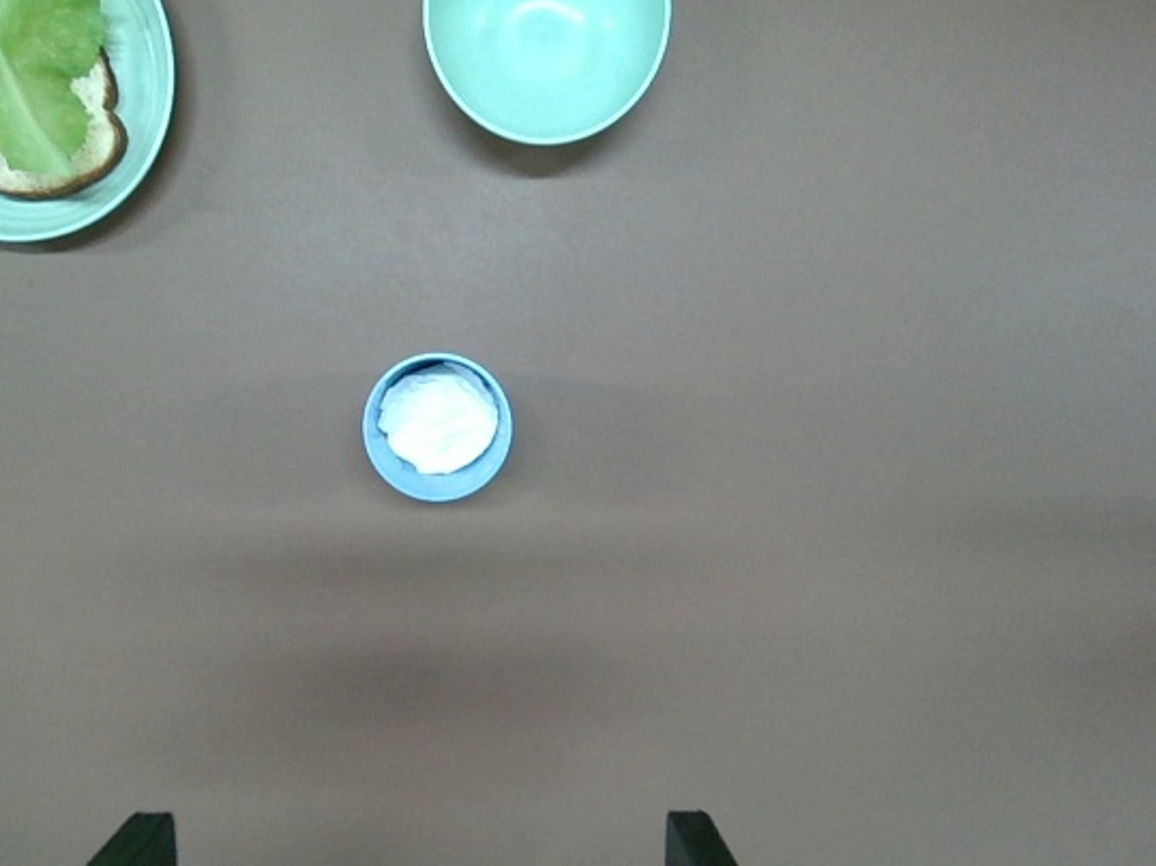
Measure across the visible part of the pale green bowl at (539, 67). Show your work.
Real span ≈ 12.3 cm
Opposite edges: (436, 69), (657, 69)
Span in pixels = 657 - 436 = 221 px
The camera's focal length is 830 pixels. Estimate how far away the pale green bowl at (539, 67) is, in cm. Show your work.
Depth = focal length × real span / span in pixels = 830 × 12.3 / 221 = 46.2 cm
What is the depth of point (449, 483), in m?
0.534
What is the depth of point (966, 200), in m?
0.526
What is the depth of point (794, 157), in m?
0.518
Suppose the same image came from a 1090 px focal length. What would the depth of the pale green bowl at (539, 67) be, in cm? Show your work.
Depth = focal length × real span / span in pixels = 1090 × 12.3 / 221 = 60.7 cm
